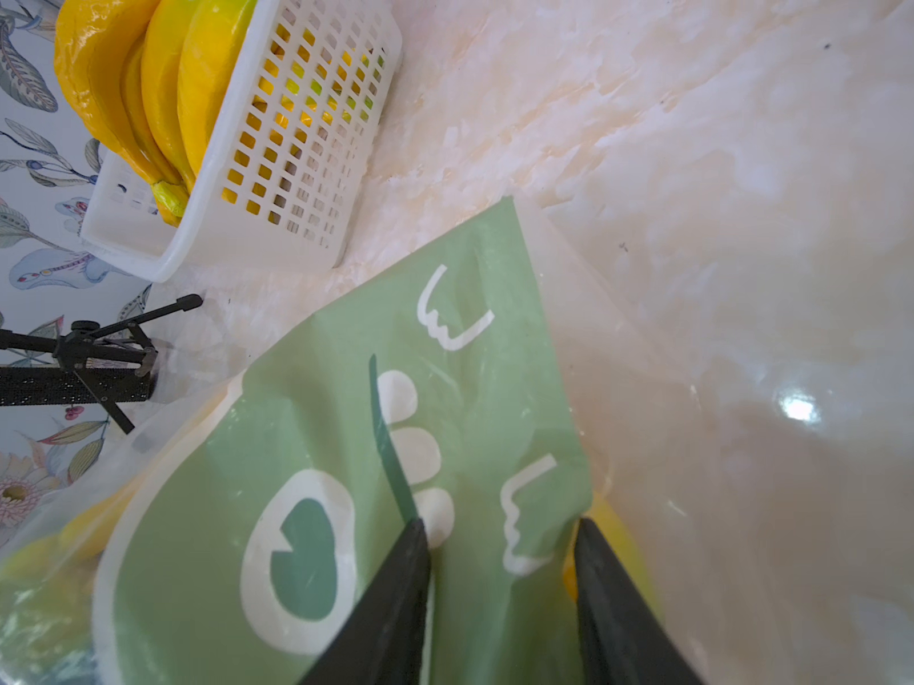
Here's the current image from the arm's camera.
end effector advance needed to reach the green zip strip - 0.018 m
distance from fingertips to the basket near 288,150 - 0.242 m
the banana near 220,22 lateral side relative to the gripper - left
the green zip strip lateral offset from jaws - left 0.033 m
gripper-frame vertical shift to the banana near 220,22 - up 0.135 m
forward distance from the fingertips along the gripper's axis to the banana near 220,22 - 0.199 m
